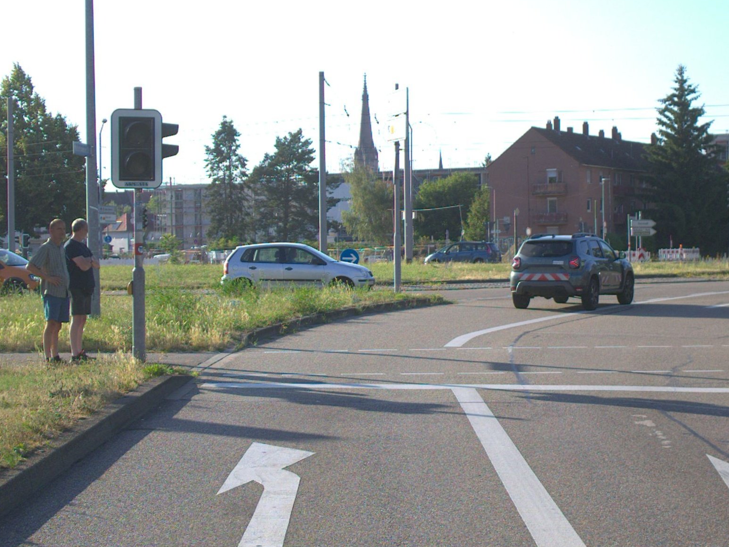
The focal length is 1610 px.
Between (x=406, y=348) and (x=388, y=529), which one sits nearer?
(x=388, y=529)

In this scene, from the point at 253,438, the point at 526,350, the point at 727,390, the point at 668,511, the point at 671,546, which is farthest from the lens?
the point at 526,350

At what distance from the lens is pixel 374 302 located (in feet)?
109

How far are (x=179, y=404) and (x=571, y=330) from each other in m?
13.5

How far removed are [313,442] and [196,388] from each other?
4659mm

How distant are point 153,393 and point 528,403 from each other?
3.59 m

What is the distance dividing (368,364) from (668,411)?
577cm

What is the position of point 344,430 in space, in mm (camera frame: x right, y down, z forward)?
(-163, 1268, 13159)

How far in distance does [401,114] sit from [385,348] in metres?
15.9

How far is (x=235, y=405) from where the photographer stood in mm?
15189

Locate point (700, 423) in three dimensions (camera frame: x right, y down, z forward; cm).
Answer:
(291, 129, 1399)

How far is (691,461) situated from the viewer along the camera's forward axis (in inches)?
451

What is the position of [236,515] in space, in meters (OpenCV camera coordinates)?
(-0.72, 1.34, 9.01)

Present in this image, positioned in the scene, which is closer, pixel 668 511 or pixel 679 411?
pixel 668 511

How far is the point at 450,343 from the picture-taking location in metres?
23.9

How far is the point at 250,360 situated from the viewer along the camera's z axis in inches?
816

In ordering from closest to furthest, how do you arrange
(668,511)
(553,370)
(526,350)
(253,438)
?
(668,511)
(253,438)
(553,370)
(526,350)

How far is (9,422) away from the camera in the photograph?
11941 millimetres

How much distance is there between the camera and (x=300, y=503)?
938cm

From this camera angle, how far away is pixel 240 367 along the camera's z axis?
1984 centimetres

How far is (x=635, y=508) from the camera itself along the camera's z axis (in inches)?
375

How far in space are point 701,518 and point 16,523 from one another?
3.82m

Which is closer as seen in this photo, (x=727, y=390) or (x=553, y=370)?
(x=727, y=390)
